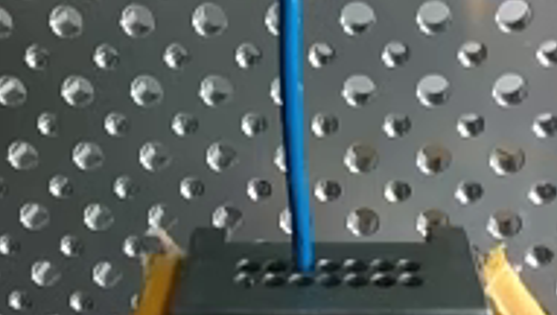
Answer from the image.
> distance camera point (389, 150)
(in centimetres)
~24.4 cm
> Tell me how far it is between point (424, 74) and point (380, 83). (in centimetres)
~1.2 cm
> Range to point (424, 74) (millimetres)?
~233 mm
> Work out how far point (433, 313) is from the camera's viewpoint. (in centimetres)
~10.6 cm
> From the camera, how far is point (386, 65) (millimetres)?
~234 mm
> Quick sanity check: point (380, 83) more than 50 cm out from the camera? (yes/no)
No
